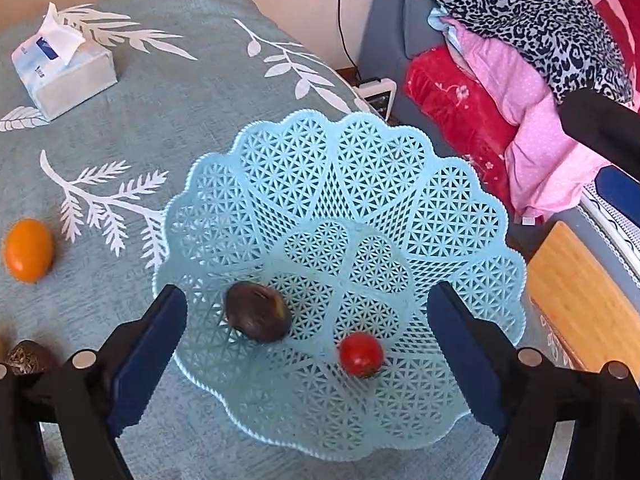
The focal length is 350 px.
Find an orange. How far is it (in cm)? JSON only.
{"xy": [27, 244], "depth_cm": 17.2}
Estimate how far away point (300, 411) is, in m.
0.15
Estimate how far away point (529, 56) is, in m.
0.93
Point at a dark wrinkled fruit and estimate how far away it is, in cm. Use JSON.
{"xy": [258, 313], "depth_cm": 17.7}
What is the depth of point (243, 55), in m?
0.38
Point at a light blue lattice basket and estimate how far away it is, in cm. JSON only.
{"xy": [349, 216], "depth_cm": 25.6}
